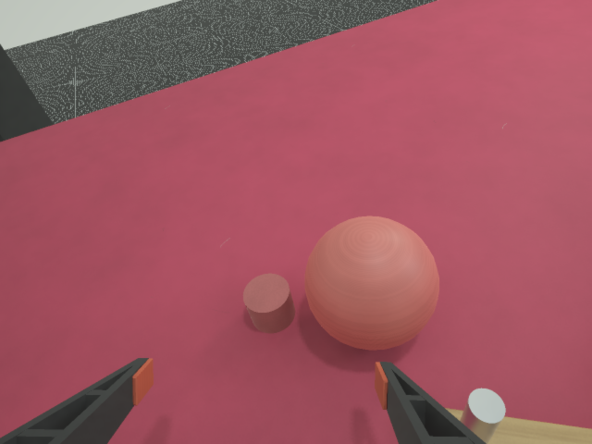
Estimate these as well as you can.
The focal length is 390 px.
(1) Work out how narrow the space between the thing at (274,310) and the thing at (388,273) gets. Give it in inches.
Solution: 0.5 inches.
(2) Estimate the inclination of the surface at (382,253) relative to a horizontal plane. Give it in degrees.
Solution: 20°.
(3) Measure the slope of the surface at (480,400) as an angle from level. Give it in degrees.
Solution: 0°.
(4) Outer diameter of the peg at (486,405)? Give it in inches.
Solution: 0.4 inches.
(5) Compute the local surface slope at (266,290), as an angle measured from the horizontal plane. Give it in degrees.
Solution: 0°.
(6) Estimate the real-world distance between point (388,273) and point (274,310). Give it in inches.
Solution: 2.8 inches.
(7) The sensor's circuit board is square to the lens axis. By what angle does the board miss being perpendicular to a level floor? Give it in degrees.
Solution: 43°.
